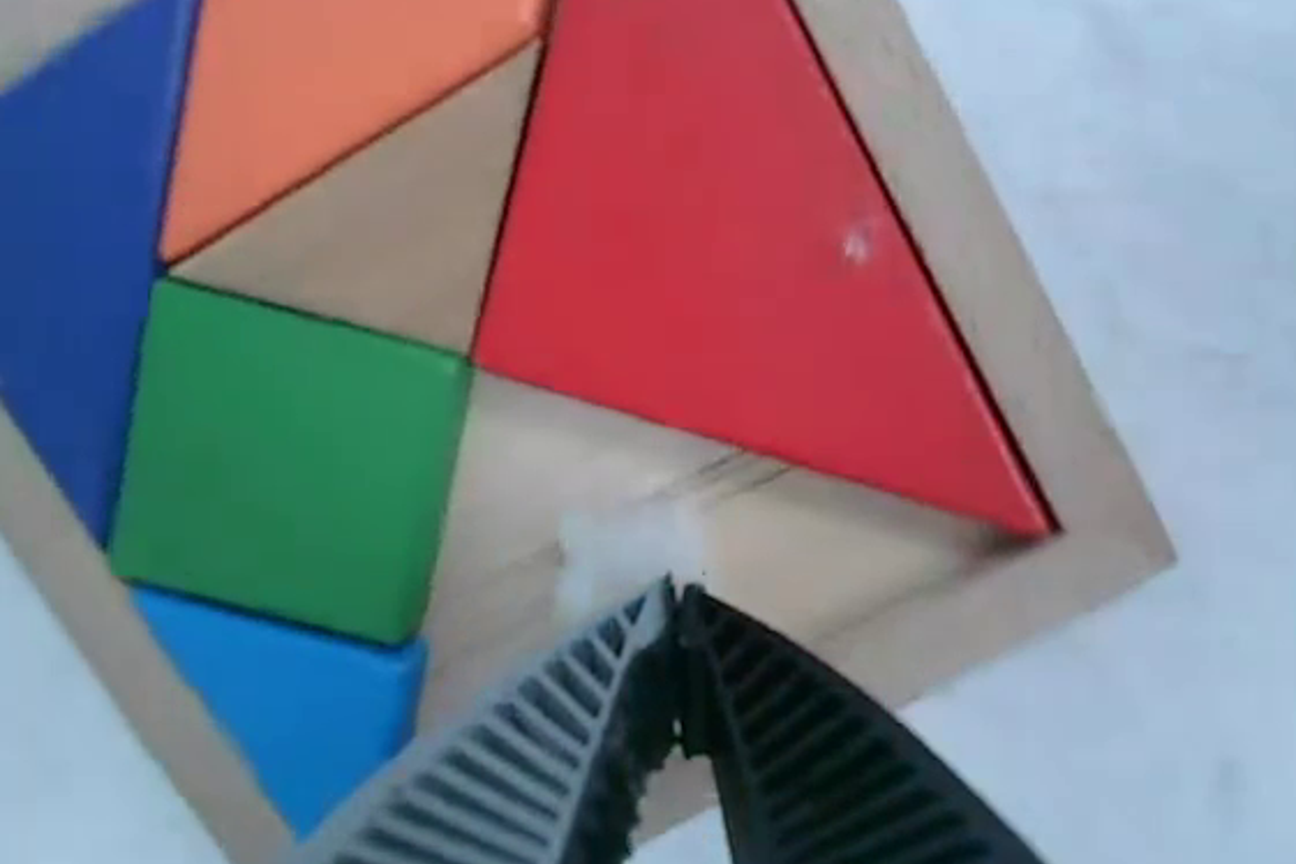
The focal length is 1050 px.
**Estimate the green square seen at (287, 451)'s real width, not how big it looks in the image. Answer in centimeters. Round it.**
That'd be about 3 cm.

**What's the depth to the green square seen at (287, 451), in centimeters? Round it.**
11 cm from the camera.

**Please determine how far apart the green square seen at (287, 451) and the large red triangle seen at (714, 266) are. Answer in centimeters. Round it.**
Straight line: 5 cm.

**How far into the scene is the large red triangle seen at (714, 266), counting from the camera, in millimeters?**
That's 110 mm.

